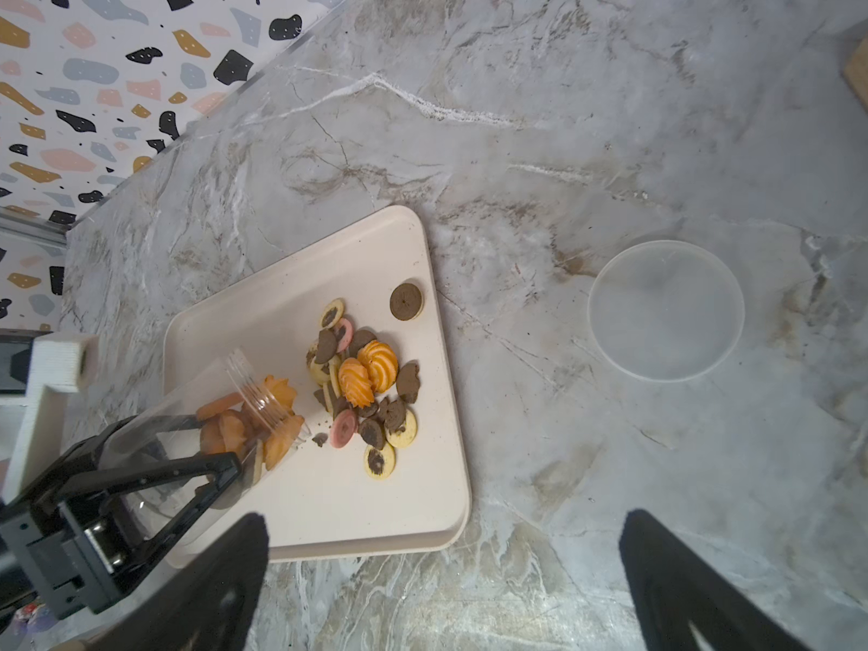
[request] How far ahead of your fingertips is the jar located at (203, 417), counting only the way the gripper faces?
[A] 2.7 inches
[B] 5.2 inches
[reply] [B]
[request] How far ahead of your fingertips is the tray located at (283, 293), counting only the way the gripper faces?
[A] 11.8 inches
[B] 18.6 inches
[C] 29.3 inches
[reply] [A]
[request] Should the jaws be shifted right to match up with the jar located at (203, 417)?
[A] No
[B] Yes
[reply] [A]
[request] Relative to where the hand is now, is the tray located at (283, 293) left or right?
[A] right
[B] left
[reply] [B]
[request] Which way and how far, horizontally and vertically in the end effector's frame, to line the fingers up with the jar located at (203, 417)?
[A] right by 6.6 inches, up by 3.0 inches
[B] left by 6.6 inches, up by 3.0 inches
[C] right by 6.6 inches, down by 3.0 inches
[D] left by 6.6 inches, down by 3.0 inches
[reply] [D]
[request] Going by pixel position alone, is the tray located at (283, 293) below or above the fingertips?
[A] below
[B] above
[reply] [B]
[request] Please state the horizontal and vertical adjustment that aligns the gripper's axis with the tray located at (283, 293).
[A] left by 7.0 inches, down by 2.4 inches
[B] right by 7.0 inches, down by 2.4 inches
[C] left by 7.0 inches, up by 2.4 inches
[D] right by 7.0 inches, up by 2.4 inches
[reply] [A]
